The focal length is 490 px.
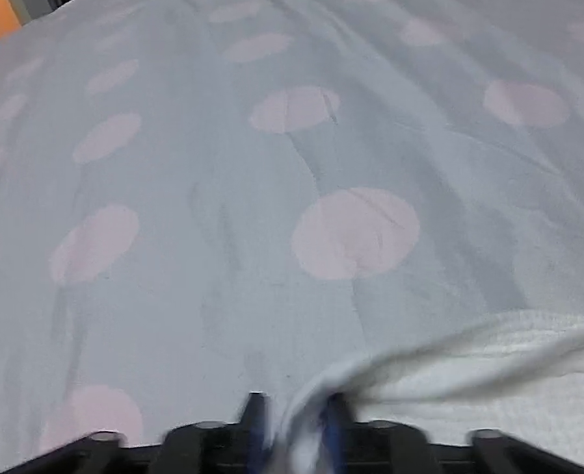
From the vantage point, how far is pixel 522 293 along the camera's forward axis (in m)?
0.225

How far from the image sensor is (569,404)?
171 millimetres

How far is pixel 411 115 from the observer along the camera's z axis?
1.141 ft

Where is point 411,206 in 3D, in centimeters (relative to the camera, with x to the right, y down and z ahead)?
(7.1, -1.9, 28.3)

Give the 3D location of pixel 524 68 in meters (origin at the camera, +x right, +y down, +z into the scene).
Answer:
(0.202, -0.153, 0.371)

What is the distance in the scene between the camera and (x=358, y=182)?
307 mm

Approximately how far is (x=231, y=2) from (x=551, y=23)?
43.2 cm

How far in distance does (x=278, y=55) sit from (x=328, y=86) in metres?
0.095

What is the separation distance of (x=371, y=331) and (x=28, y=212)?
0.315 meters

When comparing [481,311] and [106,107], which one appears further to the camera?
[106,107]

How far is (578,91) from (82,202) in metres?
0.416

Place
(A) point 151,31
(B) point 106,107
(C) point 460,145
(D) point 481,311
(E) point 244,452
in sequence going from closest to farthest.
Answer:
(E) point 244,452 < (D) point 481,311 < (C) point 460,145 < (B) point 106,107 < (A) point 151,31

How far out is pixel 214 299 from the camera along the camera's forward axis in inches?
10.36

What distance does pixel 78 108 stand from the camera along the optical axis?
0.502 metres

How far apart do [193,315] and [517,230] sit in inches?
7.41

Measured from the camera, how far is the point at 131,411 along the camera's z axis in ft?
0.731

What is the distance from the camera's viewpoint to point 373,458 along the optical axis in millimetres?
92

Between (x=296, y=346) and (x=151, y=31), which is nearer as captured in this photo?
(x=296, y=346)

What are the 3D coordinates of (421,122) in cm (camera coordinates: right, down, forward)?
(9.4, -8.6, 34.0)

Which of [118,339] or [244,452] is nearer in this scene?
[244,452]

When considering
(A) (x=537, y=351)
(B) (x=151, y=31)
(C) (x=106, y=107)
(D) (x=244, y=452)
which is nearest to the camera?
(D) (x=244, y=452)

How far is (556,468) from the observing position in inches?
2.82

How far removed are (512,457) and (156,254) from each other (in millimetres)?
258
